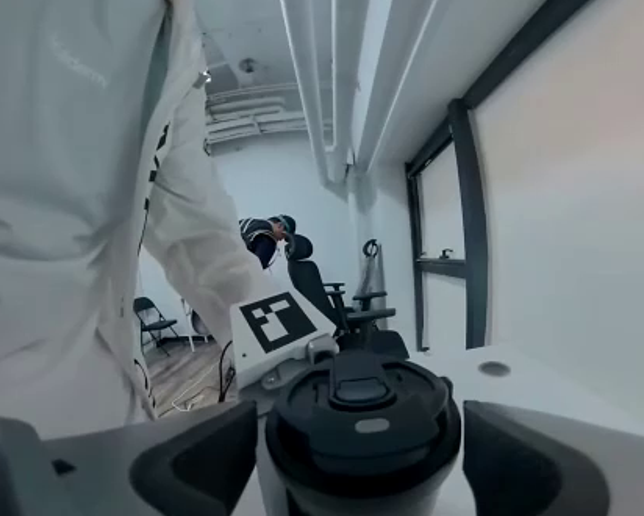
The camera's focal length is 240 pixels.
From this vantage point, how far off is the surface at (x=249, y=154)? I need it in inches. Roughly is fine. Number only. 144
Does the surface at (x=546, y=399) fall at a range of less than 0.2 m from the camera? no
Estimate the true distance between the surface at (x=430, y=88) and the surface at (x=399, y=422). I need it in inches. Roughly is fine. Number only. 61
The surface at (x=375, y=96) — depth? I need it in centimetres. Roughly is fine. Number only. 151
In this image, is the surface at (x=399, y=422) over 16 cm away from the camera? no
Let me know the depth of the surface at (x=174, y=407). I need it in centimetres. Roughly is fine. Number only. 158
